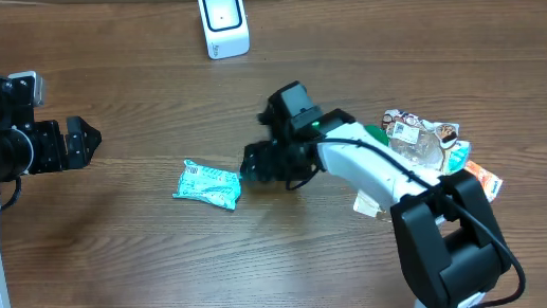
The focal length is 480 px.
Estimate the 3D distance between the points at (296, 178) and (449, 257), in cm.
38.3
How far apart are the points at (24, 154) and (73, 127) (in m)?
0.078
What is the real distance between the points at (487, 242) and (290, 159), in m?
0.351
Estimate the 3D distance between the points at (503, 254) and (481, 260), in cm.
2.4
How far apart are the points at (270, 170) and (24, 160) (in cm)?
38.7
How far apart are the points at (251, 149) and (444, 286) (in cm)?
42.3
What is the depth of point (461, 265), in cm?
48.4
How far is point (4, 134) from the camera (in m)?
0.564
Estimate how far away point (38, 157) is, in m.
0.607
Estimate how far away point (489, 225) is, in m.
0.485
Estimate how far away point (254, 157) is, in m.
0.830
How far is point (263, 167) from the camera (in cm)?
80.8
